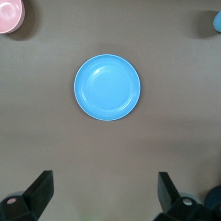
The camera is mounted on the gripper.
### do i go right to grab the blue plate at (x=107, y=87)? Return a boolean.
False

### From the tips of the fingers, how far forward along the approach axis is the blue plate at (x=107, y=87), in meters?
0.401 meters or so.

